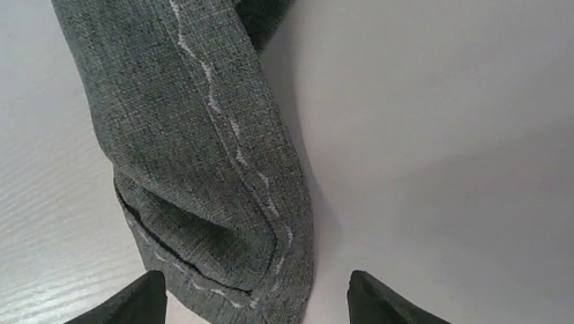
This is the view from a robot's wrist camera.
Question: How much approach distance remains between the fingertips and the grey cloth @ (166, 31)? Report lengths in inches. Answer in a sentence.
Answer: In the gripper's forward direction, the gap from the tips to the grey cloth @ (166, 31) measures 2.8 in.

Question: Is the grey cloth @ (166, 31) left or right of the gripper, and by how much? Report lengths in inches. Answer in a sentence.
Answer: The left-right offset of the grey cloth @ (166, 31) with respect to the end effector is 1.2 in to the left.

